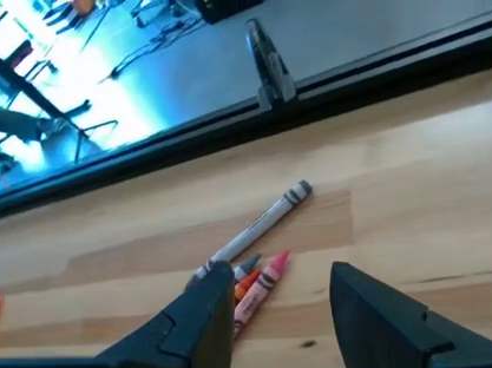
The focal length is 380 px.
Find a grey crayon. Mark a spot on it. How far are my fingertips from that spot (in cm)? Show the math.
Where the fingertips would meet: pixel (288, 277), depth ≈ 10.9 cm
Grey crayon: pixel (262, 224), depth ≈ 21.7 cm
Forward = object depth − fingertip depth = 21.7 − 10.9 = 10.8 cm
Right of the fingertips ≈ -0.4 cm
Down from the fingertips ≈ -1.2 cm
Straight-line distance = √(forward² + right² + down²) = √(10.8² + (-0.4)² + (-1.2)²) = 10.9 cm
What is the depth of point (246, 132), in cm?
27.2
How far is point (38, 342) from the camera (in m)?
0.264
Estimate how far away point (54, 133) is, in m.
3.045
